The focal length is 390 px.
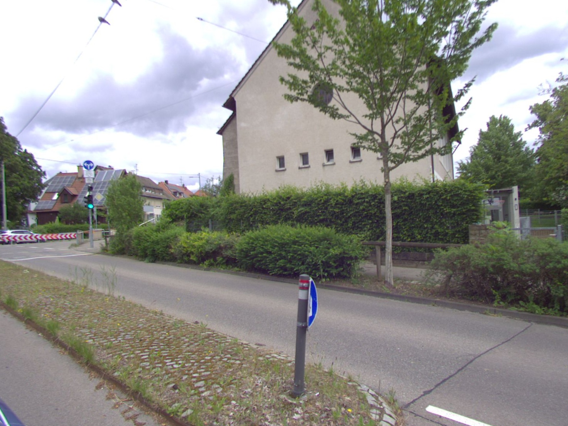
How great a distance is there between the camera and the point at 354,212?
41.7 feet

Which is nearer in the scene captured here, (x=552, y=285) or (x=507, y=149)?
(x=552, y=285)

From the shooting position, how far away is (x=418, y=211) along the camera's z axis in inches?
441

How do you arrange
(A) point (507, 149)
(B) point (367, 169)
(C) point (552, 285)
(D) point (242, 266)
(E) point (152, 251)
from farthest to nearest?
1. (A) point (507, 149)
2. (B) point (367, 169)
3. (E) point (152, 251)
4. (D) point (242, 266)
5. (C) point (552, 285)

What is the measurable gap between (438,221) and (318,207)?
450cm

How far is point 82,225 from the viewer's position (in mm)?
52253

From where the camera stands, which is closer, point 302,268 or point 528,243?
point 528,243

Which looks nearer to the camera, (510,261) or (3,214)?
(510,261)

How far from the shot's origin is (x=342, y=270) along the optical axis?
9265 millimetres

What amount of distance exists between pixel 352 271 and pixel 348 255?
14.8 inches

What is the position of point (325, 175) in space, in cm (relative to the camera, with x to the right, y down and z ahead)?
(250, -217, 2282)

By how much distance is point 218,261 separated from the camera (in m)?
12.1

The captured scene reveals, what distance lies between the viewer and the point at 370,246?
8958 millimetres

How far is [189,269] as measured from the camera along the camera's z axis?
13.1 metres

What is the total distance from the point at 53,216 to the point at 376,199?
53.0 metres

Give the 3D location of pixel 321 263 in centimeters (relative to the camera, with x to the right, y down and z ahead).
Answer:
(90, 116, 910)

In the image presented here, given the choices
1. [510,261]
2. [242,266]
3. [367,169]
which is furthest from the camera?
[367,169]

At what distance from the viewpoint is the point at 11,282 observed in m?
9.96

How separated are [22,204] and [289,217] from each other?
65.7 m

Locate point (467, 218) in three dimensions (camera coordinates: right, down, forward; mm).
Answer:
(4993, 154, 10255)

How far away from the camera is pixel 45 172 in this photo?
6347cm

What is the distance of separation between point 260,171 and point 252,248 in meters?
14.8

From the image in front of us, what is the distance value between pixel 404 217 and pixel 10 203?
206 ft
